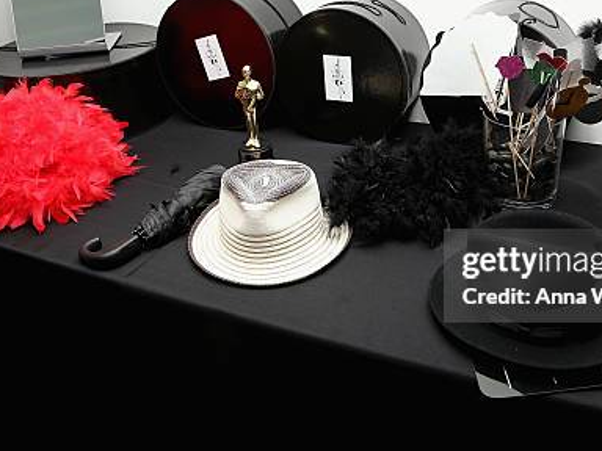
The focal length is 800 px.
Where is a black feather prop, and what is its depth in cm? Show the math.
Location: (413, 187)
Opposite edges: (328, 202), (489, 173)
Size in pixels = √((489 − 328)² + (202 − 173)²) = 164 px
True size ≈ 32.2 cm
Depth = focal length × true size ÷ size in pixels = 800 × 32.2 ÷ 164 = 157.1 cm
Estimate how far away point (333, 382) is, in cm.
136.1
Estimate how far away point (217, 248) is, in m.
1.526
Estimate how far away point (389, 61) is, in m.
1.761
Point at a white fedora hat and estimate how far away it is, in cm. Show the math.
Location: (267, 226)
Opposite edges: (188, 243), (345, 224)
Size in pixels = √((345 − 188)² + (243 − 224)²) = 158 px
True size ≈ 29.1 cm
Depth = focal length × true size ÷ size in pixels = 800 × 29.1 ÷ 158 = 147.3 cm
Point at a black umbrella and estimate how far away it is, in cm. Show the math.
Location: (159, 221)
Opposite edges: (90, 266), (223, 173)
Size in pixels = √((223 − 90)² + (266 − 173)²) = 162 px
True size ≈ 32.4 cm
Depth = focal length × true size ÷ size in pixels = 800 × 32.4 ÷ 162 = 160.0 cm
